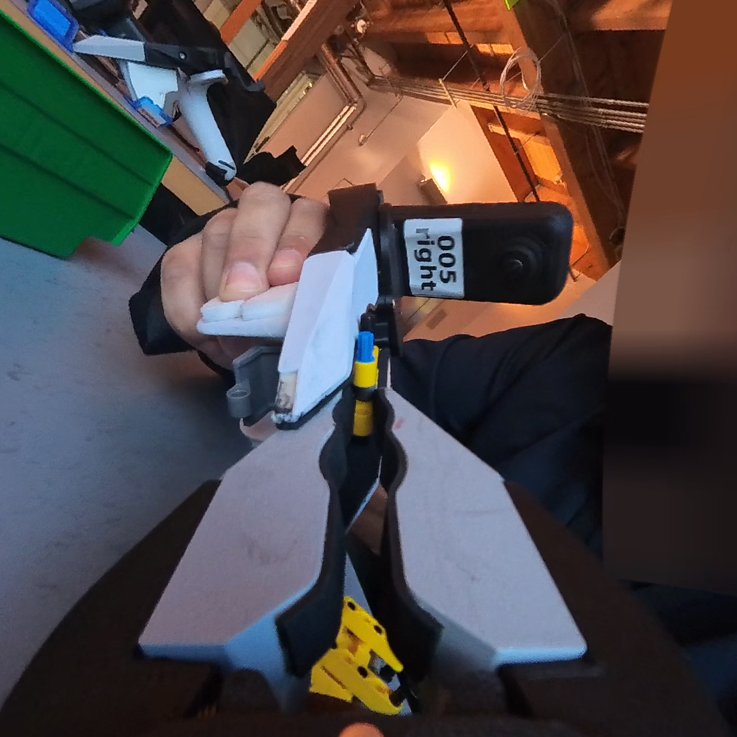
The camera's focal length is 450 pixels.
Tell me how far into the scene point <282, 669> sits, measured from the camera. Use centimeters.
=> 6.4 cm
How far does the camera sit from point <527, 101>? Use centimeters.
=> 434.3 cm
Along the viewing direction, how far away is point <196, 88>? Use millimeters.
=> 574 mm
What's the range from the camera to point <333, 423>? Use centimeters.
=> 11.1 cm
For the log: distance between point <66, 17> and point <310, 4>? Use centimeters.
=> 361.6 cm
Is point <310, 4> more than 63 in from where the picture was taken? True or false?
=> True
